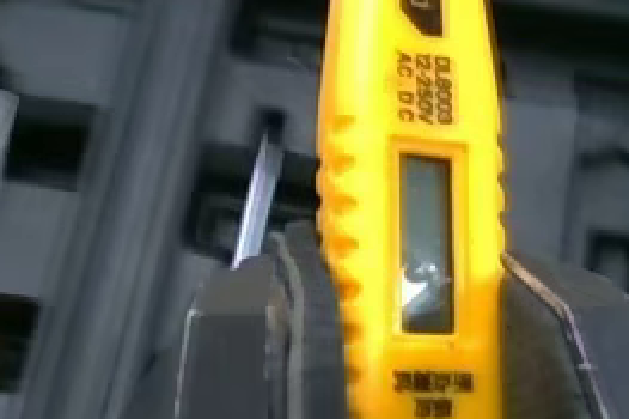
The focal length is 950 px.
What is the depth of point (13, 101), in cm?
23.3
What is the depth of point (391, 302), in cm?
8.7
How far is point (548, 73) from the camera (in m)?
0.256
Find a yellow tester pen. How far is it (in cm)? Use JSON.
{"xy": [410, 219], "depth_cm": 9.1}
